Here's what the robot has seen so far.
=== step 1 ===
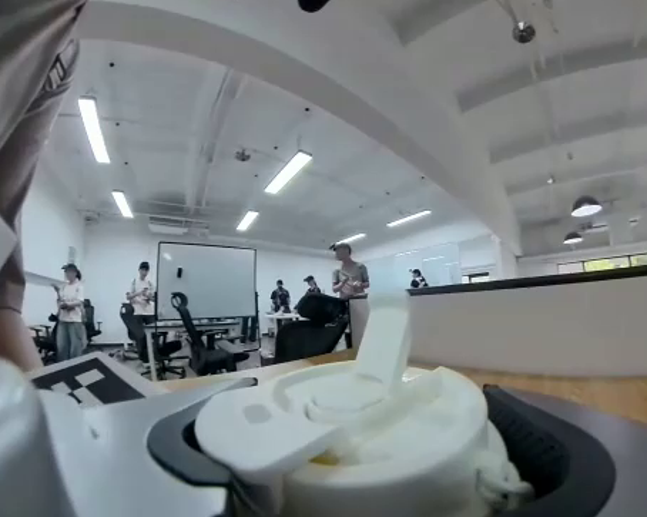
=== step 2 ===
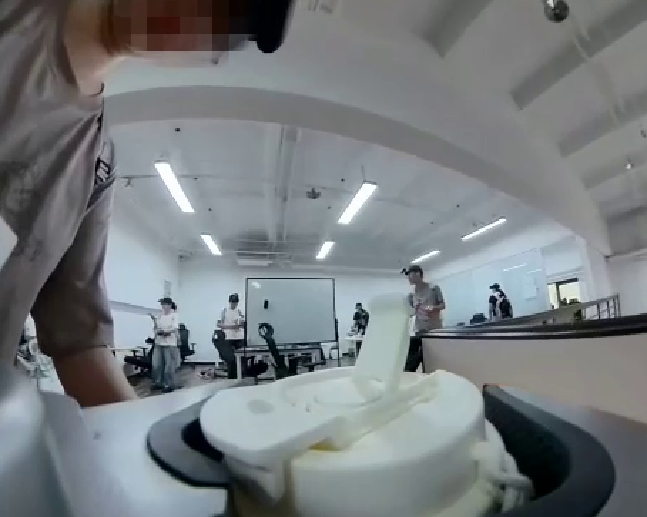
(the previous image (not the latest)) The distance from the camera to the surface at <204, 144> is 10.4 ft.
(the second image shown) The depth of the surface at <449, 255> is 18.6 ft.
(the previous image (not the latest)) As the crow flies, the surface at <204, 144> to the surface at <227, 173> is 3.9 ft.
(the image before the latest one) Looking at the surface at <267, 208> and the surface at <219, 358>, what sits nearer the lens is the surface at <219, 358>.
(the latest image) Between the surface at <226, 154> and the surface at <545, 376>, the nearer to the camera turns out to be the surface at <545, 376>.
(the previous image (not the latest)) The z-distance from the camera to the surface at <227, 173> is 14.3 ft.
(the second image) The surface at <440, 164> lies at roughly 4.6 ft from the camera.
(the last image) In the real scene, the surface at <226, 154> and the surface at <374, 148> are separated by 7.4 ft, point to point.
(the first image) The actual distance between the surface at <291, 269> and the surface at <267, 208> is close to 6.2 ft.
